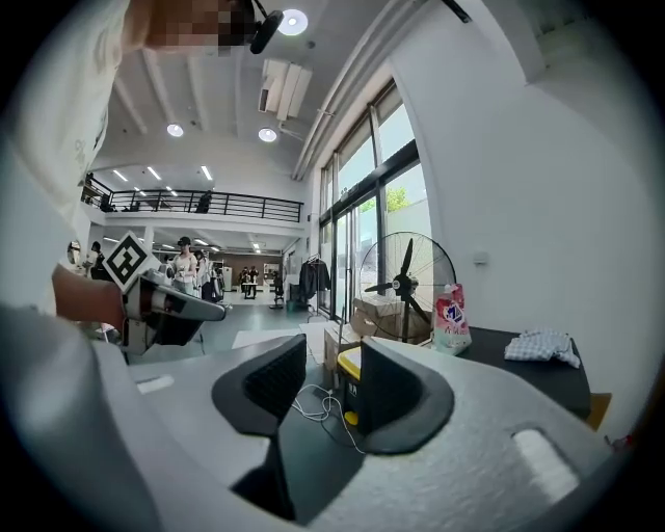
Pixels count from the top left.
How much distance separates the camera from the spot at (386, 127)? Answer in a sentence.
The z-distance from the camera to the spot at (386, 127) is 1.91 m.
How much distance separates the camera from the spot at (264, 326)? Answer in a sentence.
The z-distance from the camera to the spot at (264, 326) is 2.69 m.
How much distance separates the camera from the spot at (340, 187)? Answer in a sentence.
The z-distance from the camera to the spot at (340, 187) is 3.26 m.
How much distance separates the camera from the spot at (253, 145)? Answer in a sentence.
The z-distance from the camera to the spot at (253, 145) is 3.76 m.
